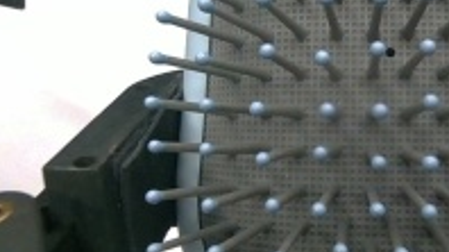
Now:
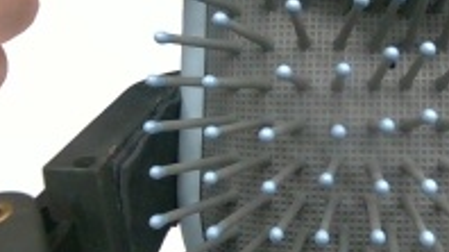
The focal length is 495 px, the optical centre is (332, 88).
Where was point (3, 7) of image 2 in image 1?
out of view
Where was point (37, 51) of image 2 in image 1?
out of view
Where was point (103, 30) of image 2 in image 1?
out of view
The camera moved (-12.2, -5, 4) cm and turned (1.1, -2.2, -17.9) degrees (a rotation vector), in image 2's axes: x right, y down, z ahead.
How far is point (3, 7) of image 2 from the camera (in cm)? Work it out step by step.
Match in image 1: out of view, so can't triangulate
Depth ≈ 10.6 cm
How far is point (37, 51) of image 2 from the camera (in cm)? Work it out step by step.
Match in image 1: out of view, so can't triangulate
Depth ≈ 28.3 cm
